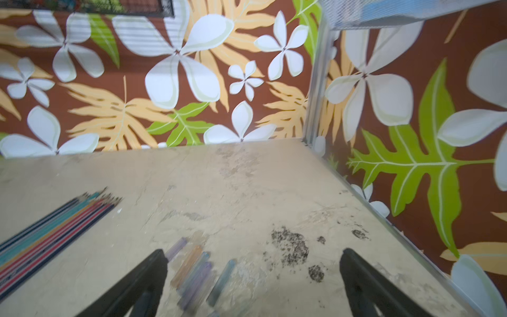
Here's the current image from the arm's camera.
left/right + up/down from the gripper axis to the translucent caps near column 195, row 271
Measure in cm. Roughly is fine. 7 left and 12 down
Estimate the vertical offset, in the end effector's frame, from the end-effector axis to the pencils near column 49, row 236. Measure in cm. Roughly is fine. 11 down
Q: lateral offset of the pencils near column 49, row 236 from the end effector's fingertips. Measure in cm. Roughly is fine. 28 left
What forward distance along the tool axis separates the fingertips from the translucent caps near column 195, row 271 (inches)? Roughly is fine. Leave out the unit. 3
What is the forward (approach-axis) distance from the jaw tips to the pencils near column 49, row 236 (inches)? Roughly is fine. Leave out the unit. 4
